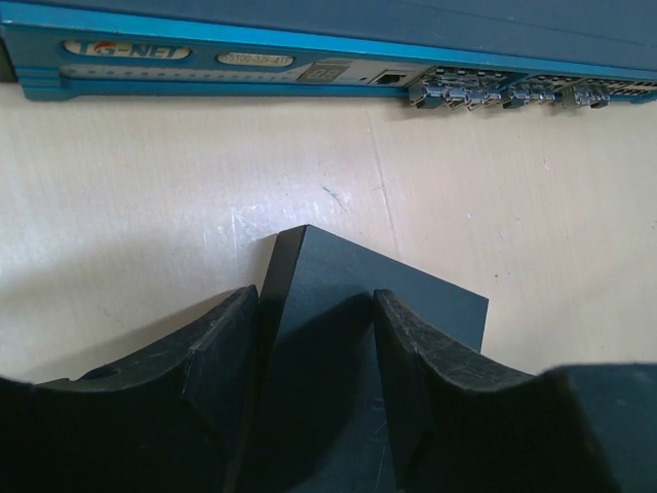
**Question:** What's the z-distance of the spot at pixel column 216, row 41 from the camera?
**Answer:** about 109 mm

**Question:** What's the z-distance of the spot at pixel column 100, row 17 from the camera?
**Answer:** about 94 mm

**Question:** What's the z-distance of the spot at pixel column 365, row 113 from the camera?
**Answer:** about 186 mm

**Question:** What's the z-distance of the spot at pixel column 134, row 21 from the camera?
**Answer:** about 98 mm

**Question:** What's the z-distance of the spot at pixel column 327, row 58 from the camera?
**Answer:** about 134 mm

